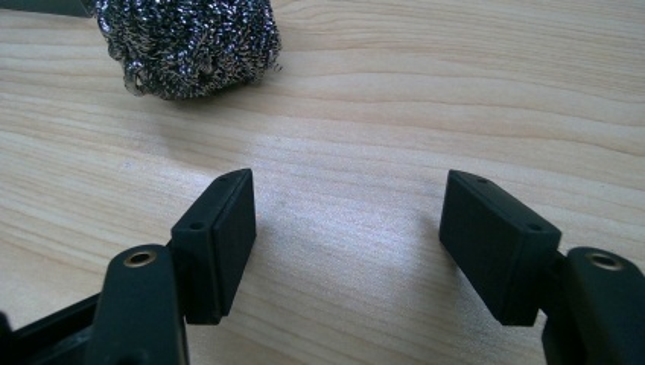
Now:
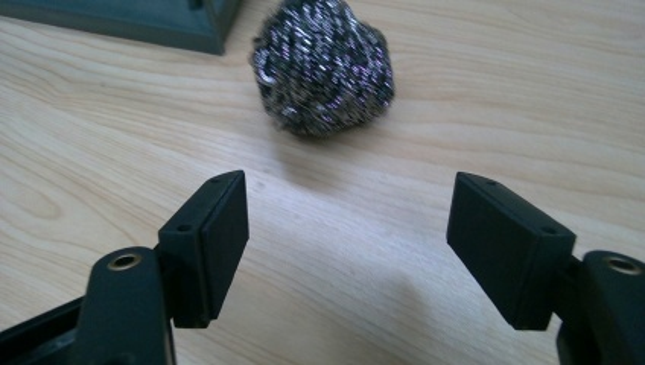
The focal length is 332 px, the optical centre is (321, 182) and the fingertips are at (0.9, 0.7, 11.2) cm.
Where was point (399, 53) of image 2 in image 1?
[301, 2]
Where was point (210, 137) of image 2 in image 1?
[67, 114]
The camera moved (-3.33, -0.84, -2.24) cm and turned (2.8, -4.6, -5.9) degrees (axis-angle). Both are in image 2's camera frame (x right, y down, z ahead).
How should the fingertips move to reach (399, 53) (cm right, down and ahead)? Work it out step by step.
Same point in image 1: (301, 2)
Lens distortion: small
With the camera's turn undone = (301, 2) rotated by (-2.8, 4.6, 5.9) degrees = (345, 23)
Disparity in x = 345 − 399 = -54 px
Pixels from centre = 345 − 321 = 24 px
Depth = (focal length × move right − pixels from centre × move ahead) / disparity = (332 × (-3.33) − 24 × (-2.24)) / (-54) = (-1105.56 − (-53.76)) / (-54) = -1051.8 / (-54) = 19.5 cm
Right of the camera = (x − centre x) × depth / focal length = (399 − 321) × 19.5 / 332 = 4.6 cm
Down from the camera = (y − centre y) × depth / focal length = (53 − 182) × 19.5 / 332 = -7.6 cm
From the fingertips = (right, down, depth) − fingertips = (4.6, -7.6, 19.5) − (0.9, 0.7, 11.2) = (3.7, -8.3, 8.3) cm
Between the fingers? no
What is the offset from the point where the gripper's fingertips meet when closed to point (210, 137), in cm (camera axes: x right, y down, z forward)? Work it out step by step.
Same point in image 1: (67, 114)
Lens distortion: small
With the camera's turn undone = (67, 114) rotated by (-2.8, 4.6, 5.9) degrees = (116, 111)
Disparity in x = 116 − 210 = -94 px
Pixels from centre = 116 − 321 = -205 px
Depth = (focal length × move right − pixels from centre × move ahead) / disparity = (332 × (-3.33) − (-205) × (-2.24)) / (-94) = (-1105.56 − 459.2) / (-94) = -1564.76 / (-94) = 16.6 cm
Right of the camera = (x − centre x) × depth / focal length = (210 − 321) × 16.6 / 332 = -5.6 cm
Down from the camera = (y − centre y) × depth / focal length = (137 − 182) × 16.6 / 332 = -2.3 cm
From the fingertips = (right, down, depth) − fingertips = (-5.6, -2.3, 16.6) − (0.9, 0.7, 11.2) = (-6.5, -3.0, 5.4) cm
Between the fingers? no
